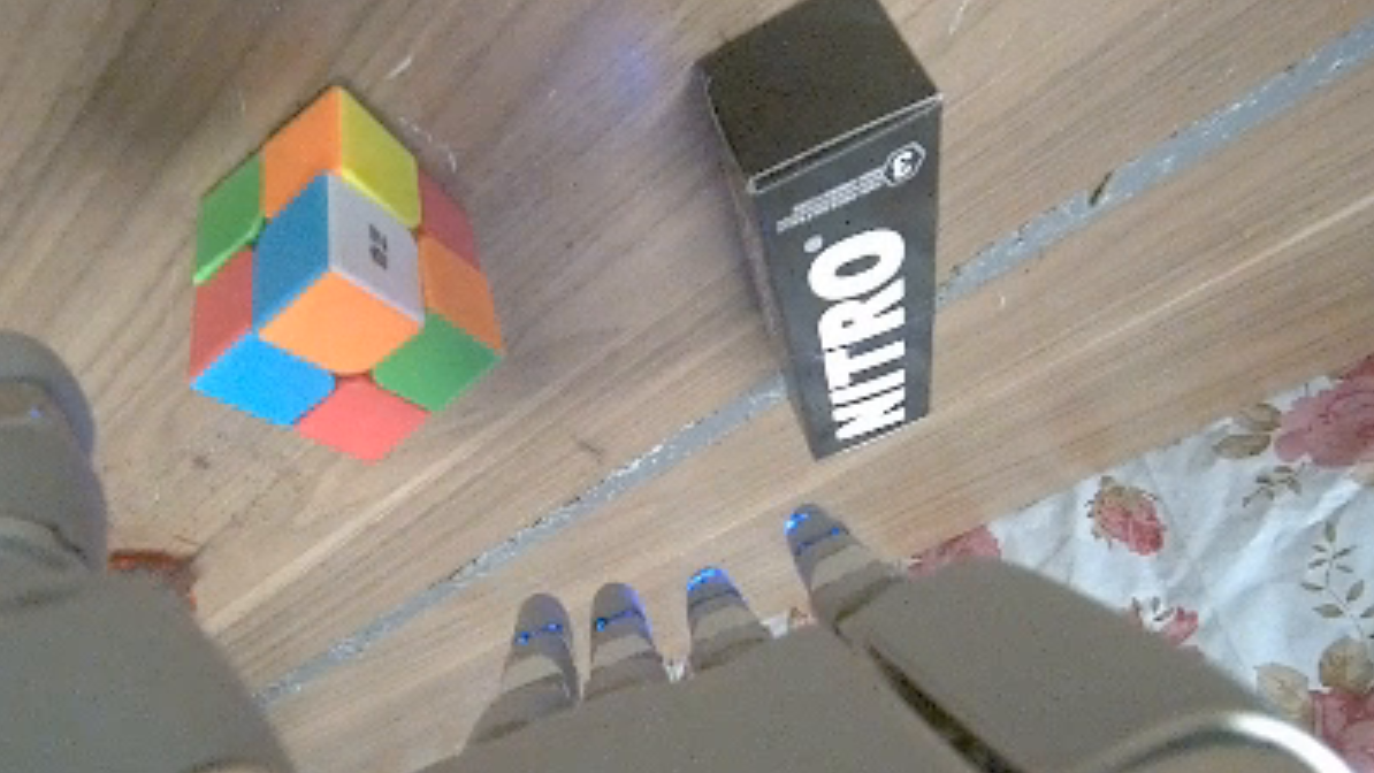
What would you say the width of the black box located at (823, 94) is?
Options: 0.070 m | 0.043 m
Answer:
0.043 m
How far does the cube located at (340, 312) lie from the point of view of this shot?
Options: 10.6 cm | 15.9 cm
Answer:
15.9 cm
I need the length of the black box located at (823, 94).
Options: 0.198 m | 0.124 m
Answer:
0.124 m
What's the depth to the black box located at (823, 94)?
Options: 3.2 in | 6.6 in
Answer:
6.6 in
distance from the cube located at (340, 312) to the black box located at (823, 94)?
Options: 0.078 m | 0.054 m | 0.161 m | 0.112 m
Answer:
0.112 m
